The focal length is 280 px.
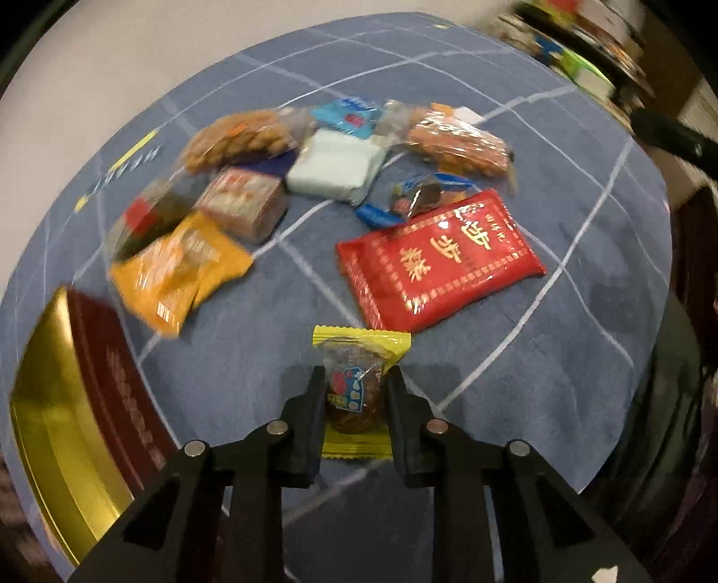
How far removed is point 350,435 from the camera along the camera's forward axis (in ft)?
0.35

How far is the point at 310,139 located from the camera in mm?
152

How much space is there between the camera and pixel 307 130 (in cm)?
14.9

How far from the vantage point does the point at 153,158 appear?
0.615 ft

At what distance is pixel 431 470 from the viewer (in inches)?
2.43

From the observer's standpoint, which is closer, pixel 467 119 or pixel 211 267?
pixel 211 267

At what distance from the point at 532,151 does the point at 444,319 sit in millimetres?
176

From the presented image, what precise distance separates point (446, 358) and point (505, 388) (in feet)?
0.12

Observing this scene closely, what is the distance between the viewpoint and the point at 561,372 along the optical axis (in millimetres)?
122

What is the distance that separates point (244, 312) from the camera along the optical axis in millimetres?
138

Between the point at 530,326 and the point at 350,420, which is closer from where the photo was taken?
the point at 350,420

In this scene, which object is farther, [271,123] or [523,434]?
[271,123]

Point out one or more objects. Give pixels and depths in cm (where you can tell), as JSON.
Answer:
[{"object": "small yellow-edged clear snack packet", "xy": [357, 390]}, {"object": "pale blue packet", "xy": [334, 166], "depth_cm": 14.6}, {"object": "orange packet", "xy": [177, 274], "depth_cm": 12.3}, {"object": "blue checked cloth", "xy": [269, 350], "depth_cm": 13.2}]

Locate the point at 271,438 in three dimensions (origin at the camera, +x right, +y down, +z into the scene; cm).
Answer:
(-2.5, 3.9, 7.1)

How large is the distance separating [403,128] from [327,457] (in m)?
0.19

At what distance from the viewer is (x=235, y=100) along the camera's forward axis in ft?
0.67

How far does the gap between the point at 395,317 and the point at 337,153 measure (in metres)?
0.10

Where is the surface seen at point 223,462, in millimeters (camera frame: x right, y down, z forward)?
(-38, 44, 62)
